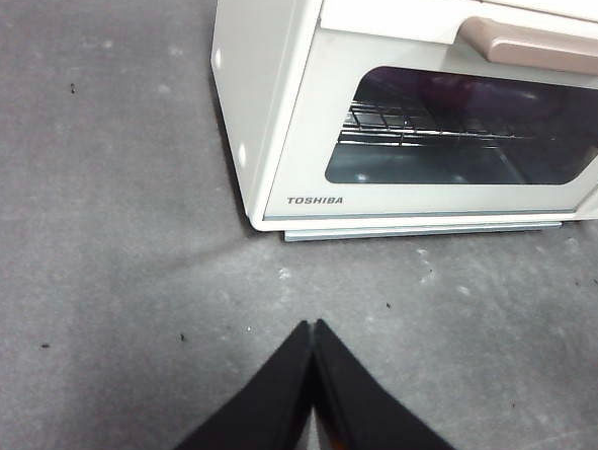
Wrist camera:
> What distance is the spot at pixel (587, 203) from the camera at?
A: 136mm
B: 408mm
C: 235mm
B
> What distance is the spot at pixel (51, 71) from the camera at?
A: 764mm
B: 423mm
B
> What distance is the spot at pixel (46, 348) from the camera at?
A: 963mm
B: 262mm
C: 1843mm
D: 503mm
B
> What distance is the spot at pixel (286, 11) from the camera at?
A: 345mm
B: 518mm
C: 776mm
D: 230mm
D
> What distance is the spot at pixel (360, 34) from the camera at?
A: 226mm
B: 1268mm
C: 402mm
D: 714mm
A
